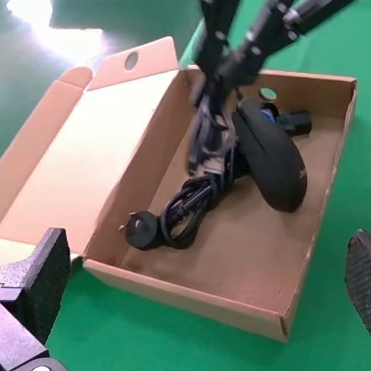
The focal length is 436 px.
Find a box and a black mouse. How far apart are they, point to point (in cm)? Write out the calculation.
Box: at (186, 291), depth ~ 34.0 cm
Black mouse: at (271, 155), depth ~ 35.0 cm
Gap in the image plane ~ 12.8 cm
Depth gap = 35.0 - 34.0 = 1.0 cm
Distance = sqrt(gap in the image plane**2 + depth gap**2) = sqrt(12.8**2 + 1.0**2) = 12.8 cm
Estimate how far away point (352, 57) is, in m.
0.456
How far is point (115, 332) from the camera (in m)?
0.388
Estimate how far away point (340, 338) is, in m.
0.331
